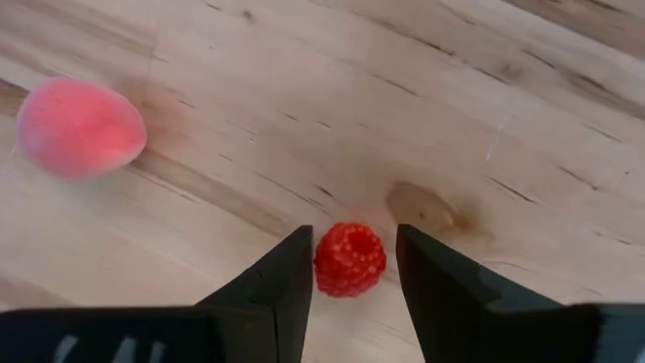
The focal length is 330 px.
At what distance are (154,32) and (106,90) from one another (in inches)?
0.97

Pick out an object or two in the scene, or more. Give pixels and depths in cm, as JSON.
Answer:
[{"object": "raspberry", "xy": [350, 259], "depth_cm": 10.3}]

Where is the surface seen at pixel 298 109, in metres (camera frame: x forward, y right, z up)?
(0.107, -0.010, 0.024)

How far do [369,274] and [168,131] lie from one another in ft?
0.28

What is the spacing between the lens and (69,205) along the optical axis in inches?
5.42

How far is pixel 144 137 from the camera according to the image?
115 millimetres

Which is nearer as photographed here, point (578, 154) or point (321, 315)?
point (578, 154)

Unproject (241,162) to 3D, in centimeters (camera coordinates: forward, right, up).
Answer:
(11.7, -3.1, 0.7)

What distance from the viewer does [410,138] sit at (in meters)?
0.10

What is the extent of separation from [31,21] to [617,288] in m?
0.22

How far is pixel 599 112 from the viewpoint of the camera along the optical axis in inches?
3.63

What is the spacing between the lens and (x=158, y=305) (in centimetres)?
14.6

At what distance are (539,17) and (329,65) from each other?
59 millimetres

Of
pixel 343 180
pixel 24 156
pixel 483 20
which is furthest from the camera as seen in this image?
pixel 24 156

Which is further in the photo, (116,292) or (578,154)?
(116,292)

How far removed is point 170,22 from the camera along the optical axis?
0.346ft

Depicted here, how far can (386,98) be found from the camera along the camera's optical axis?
0.332 ft

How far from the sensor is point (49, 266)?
15.1 cm
